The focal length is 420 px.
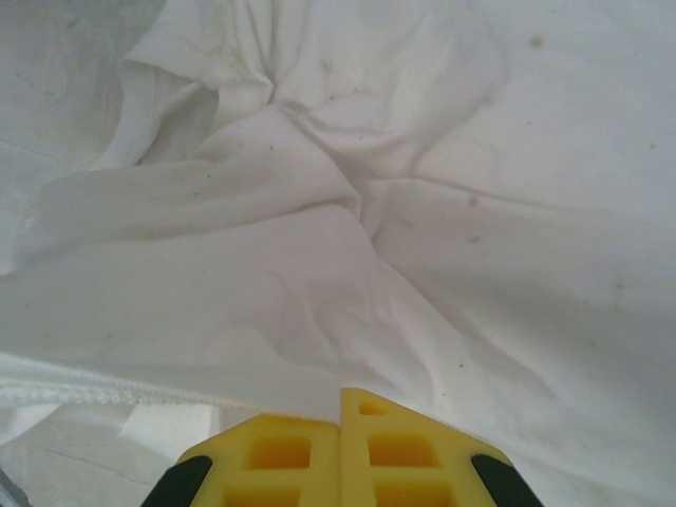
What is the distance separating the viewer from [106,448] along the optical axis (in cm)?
25.3

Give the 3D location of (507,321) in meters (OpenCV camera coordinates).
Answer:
(0.093, 0.036, 0.221)

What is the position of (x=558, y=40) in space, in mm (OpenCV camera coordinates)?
(137, -130, 250)

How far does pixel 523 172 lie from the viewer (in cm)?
23.8

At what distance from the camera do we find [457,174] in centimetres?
24.5

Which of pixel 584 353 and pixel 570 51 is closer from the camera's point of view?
pixel 584 353

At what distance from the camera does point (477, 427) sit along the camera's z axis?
20.3 centimetres

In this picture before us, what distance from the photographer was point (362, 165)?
0.807ft

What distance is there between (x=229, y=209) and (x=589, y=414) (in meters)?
0.207

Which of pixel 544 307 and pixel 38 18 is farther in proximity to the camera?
pixel 38 18

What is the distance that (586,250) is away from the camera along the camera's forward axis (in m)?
0.222

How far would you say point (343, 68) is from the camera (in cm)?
27.6

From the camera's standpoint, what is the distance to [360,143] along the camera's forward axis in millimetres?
244

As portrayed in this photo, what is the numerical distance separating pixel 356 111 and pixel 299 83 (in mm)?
46

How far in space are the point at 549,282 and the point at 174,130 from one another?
0.855 feet

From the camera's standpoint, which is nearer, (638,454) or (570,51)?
(638,454)

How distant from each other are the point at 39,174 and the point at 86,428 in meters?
0.189
